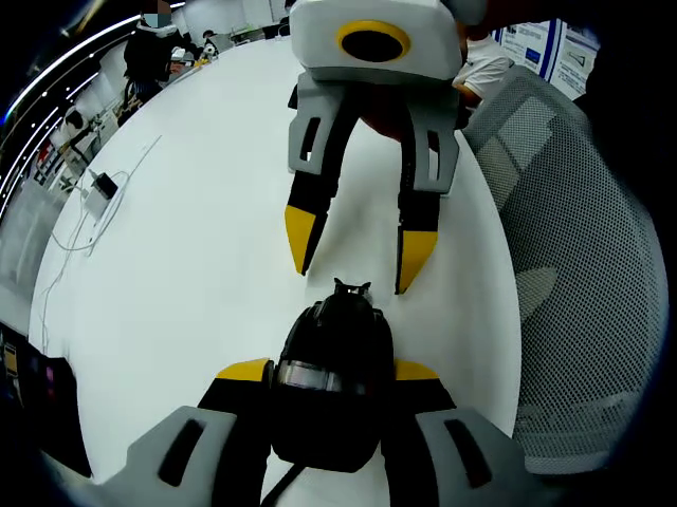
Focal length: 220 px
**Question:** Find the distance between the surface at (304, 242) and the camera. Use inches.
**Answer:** 5.8 in.

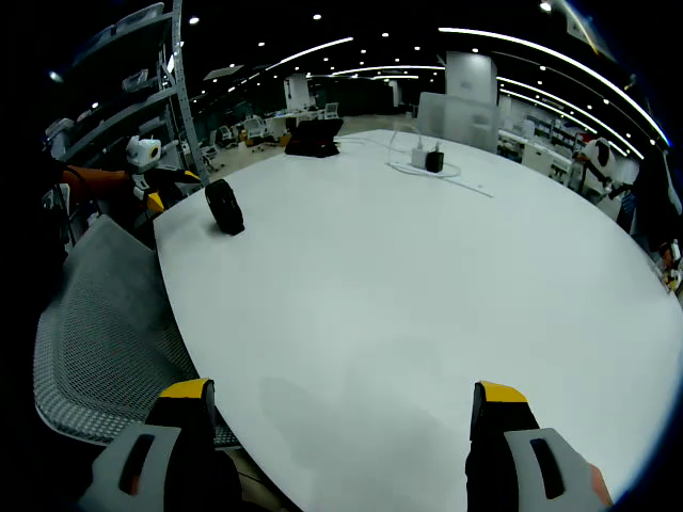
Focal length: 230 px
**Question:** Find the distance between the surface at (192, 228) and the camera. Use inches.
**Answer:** 15.6 in.

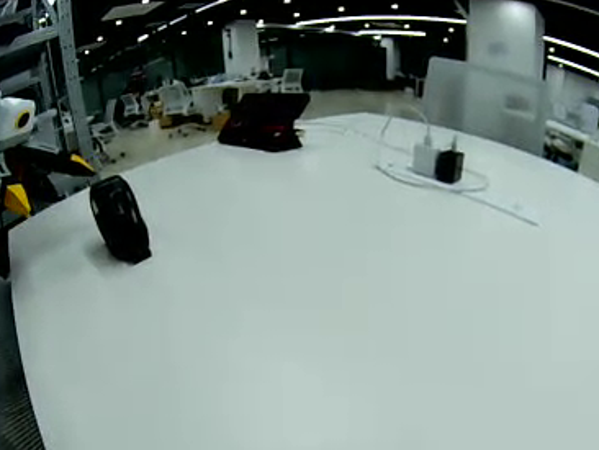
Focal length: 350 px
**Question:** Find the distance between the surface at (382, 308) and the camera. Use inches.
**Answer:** 10.4 in.

